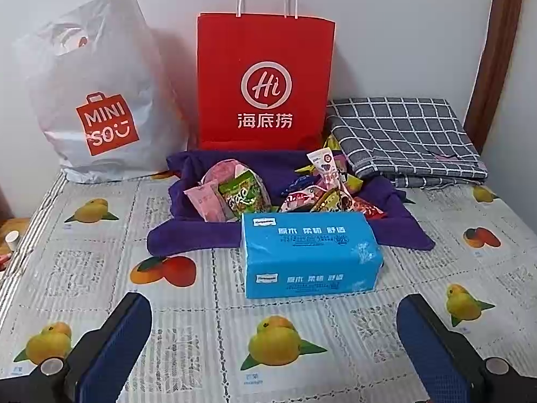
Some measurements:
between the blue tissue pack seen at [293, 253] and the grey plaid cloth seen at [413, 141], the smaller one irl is the blue tissue pack.
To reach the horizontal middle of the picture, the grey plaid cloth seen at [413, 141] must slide left.
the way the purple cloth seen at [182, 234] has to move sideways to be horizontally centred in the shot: right.
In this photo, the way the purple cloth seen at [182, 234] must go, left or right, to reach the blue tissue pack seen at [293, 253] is right.
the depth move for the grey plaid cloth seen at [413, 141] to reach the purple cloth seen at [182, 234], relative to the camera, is closer
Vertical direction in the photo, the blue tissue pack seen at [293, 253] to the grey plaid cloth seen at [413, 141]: up.
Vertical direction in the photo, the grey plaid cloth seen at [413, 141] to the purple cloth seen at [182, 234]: down.
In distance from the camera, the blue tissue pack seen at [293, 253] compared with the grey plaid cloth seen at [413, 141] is closer.
